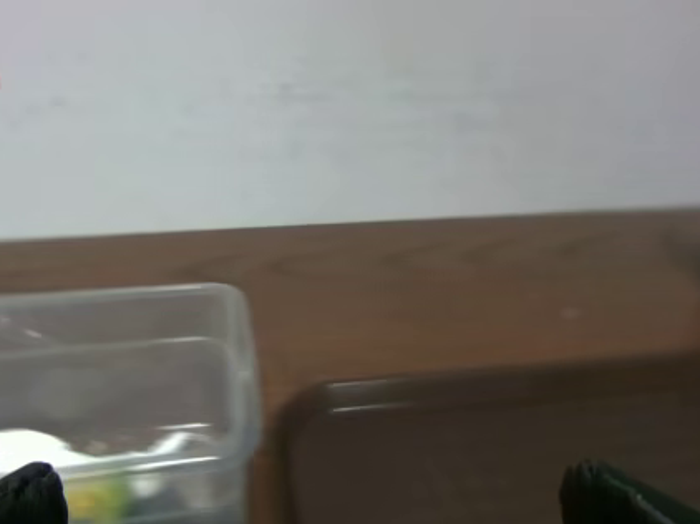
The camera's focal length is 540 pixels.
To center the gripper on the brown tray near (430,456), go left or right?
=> right
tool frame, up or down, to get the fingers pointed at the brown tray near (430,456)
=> down
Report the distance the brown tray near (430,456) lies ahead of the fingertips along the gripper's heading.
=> ~0.173 meters
